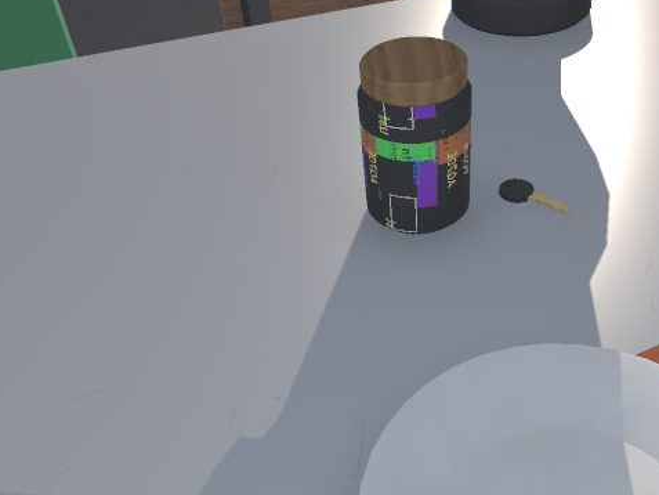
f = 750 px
Q: Report the depth value at the key at pixel (527, 194).
A: 19.4in.
Q: Given the surface at (105, 73) and the jar at pixel (416, 133), return the one closer to the camera.
A: The jar at pixel (416, 133).
Q: The surface at (499, 469) is how far from the camera?
A: 13.3in.
Q: Okay, the surface at (328, 293) versus the surface at (388, 450): which one's closer to the camera?
A: The surface at (388, 450).
Q: Please give distance of the key at pixel (527, 194) from the surface at (579, 396).
A: 6.9in.
